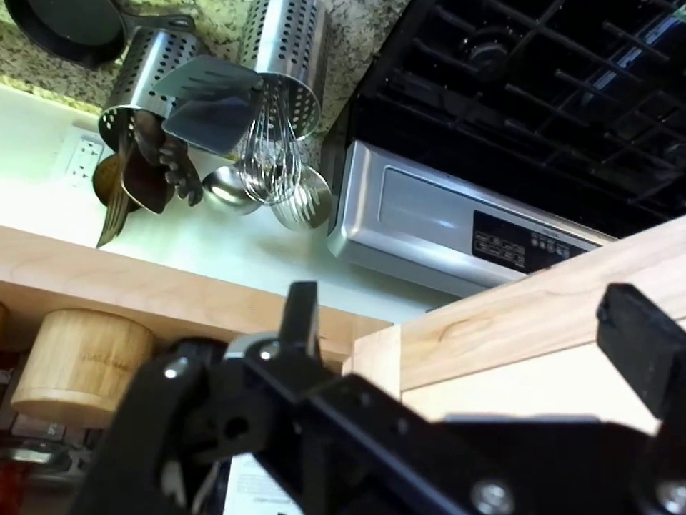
### Say whether point (414, 369) is located less than 8 inches from the camera that shot this.
No.

### Say how much deeper point (339, 216) sits than point (339, 445). [inches] Answer in a sentence.
The additional distance from the camera to point (339, 216), beyond point (339, 445), is 26.9 inches.

### I want to know how far point (507, 46) is from the camera. [inches] Answer in a sentence.
The camera's distance to point (507, 46) comes out to 30.9 inches.

### Camera distance of point (667, 307), in inches? Answer in a sentence.
Seen from the camera, point (667, 307) lies at a depth of 10.3 inches.

### Point (147, 180) closer than point (451, 450)?
No.

### Please estimate how far point (667, 307) lies from point (339, 445). [inches] Answer in a sentence.
The direct distance between point (667, 307) and point (339, 445) works out to 9.5 inches.

### Could you tell me how far apart point (147, 180) and point (451, 450) really are, in inches? Answer in a sentence.
The actual distance between point (147, 180) and point (451, 450) is close to 28.3 inches.

